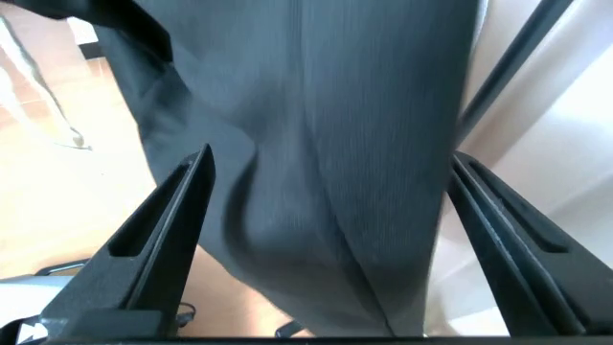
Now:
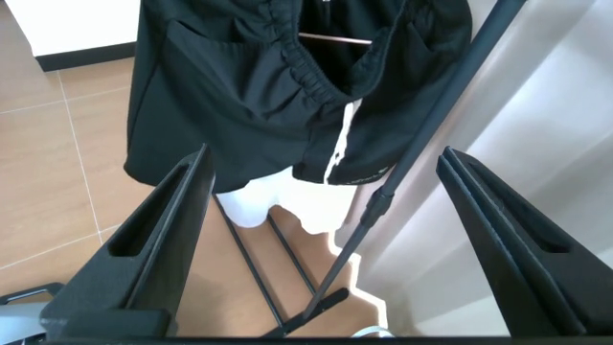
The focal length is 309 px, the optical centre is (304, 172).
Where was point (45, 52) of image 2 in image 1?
[88, 40]
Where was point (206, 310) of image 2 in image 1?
[231, 294]
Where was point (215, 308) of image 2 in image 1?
[240, 293]
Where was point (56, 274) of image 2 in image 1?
[93, 251]
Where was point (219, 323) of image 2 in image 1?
[244, 309]
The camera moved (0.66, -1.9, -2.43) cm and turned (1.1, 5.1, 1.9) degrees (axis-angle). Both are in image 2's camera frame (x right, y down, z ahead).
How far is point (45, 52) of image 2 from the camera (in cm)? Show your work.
Same point in image 1: (88, 40)
Lens distortion: small
Without the rotation = (88, 40) rotated by (-1.1, -5.1, -1.9) degrees = (42, 46)
Shift in y = 46 - 52 = -6 px, too small to triangulate
Depth ≈ 149.5 cm
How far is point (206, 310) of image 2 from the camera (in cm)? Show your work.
Same point in image 1: (231, 294)
Lens distortion: small
Without the rotation = (231, 294) rotated by (-1.1, -5.1, -1.9) degrees = (205, 307)
Shift in y = 307 - 310 = -3 px, too small to triangulate
Depth ≈ 104.9 cm
